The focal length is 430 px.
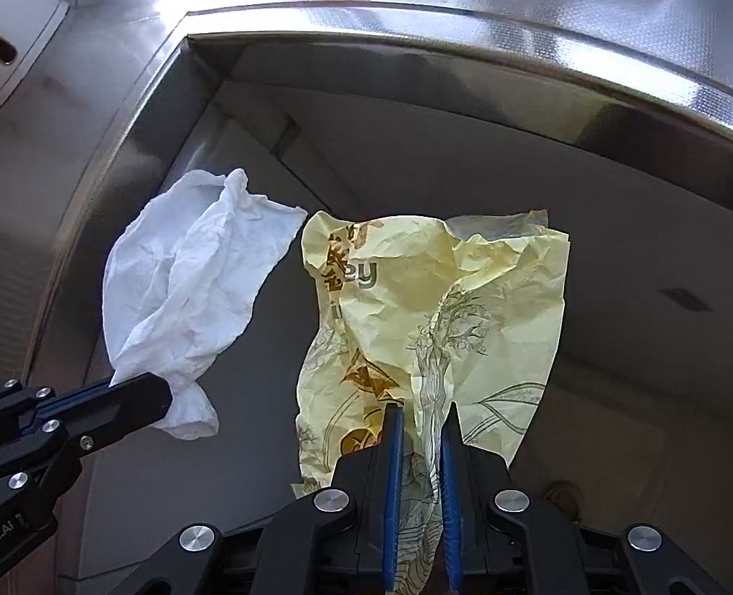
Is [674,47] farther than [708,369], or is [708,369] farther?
[708,369]

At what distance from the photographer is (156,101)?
182 mm

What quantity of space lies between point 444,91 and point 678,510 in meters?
0.94

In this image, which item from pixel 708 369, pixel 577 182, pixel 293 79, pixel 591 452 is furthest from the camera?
pixel 591 452

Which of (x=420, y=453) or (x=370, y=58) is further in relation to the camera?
(x=370, y=58)

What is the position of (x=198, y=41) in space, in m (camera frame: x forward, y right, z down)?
(0.177, -0.087, -0.127)

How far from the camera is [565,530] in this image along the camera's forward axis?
62mm

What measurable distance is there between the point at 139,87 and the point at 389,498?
21.3cm

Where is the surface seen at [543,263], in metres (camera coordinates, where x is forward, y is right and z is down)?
(0.124, 0.053, -0.011)

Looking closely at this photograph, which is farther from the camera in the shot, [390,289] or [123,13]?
[123,13]

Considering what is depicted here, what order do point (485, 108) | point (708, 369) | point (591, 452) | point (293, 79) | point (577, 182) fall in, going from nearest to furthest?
point (485, 108) → point (293, 79) → point (577, 182) → point (708, 369) → point (591, 452)

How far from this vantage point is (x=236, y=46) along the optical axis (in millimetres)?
171

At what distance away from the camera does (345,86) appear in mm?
172

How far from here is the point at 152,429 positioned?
11.38 inches

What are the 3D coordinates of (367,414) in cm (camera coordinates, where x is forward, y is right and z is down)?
(13.7, 0.0, 3.8)

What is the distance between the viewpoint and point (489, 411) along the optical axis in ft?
0.41

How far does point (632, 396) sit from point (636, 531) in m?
0.85

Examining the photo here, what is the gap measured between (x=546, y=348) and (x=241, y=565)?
10.5cm

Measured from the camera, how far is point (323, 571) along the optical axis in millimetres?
62

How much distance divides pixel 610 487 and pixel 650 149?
0.84 meters

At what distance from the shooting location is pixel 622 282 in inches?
12.32

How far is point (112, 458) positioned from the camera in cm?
25.4

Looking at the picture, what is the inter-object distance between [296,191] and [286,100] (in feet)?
0.29
